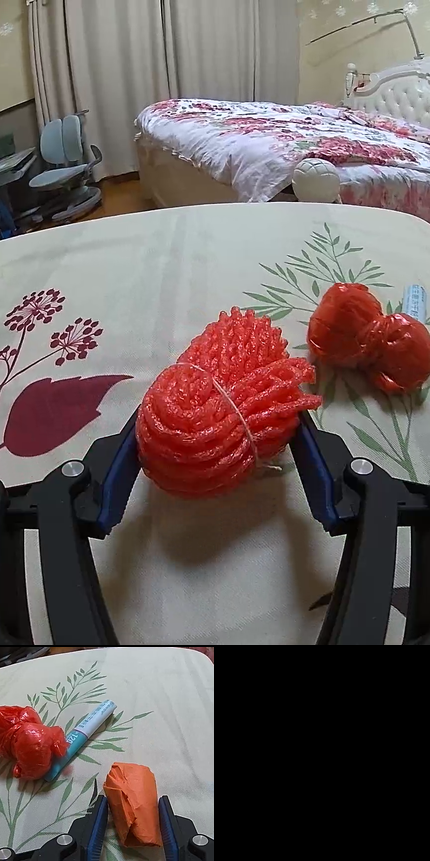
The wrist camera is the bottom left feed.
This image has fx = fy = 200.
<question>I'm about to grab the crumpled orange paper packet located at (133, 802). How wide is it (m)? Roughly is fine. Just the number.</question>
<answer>0.03</answer>
